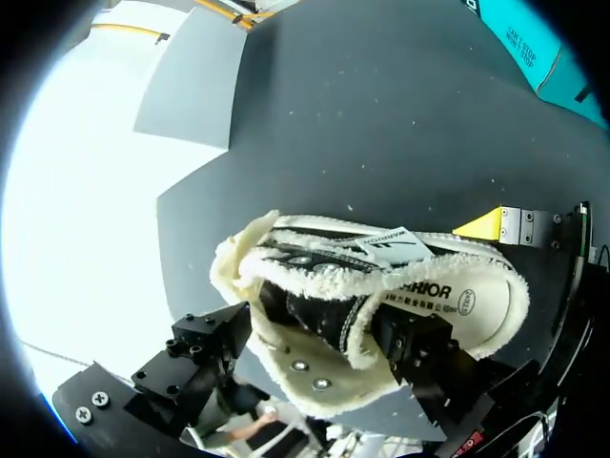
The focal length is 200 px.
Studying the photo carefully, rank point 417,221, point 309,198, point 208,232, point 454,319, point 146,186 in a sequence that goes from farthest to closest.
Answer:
point 146,186 > point 208,232 > point 309,198 > point 417,221 > point 454,319

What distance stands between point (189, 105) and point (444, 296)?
1.055 ft

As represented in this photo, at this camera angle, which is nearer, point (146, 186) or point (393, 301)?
point (393, 301)

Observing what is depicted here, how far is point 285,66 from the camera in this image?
189mm

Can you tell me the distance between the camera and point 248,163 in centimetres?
22.6

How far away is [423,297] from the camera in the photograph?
115 mm

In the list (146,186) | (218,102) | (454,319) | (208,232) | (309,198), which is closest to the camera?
(454,319)

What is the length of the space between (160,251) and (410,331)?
0.595 m

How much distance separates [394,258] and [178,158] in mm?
294

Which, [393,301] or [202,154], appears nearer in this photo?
[393,301]

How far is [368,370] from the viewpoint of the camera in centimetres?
9.1

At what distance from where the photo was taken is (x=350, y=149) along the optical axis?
160mm

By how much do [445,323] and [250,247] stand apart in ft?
0.428

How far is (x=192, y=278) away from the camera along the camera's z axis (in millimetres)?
334

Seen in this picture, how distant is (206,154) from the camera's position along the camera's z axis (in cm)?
24.2

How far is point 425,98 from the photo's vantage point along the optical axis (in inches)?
4.68

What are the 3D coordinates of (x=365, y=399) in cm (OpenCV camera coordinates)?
(2.8, 8.4, 7.5)

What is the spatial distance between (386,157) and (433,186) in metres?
0.043

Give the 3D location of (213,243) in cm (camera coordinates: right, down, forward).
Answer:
(-14.4, 1.3, 27.6)

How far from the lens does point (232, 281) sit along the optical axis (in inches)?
5.26

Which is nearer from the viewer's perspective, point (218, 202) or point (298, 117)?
point (298, 117)

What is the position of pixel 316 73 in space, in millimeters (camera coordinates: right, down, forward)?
(7, -176, 169)

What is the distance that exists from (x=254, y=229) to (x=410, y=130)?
0.146 metres
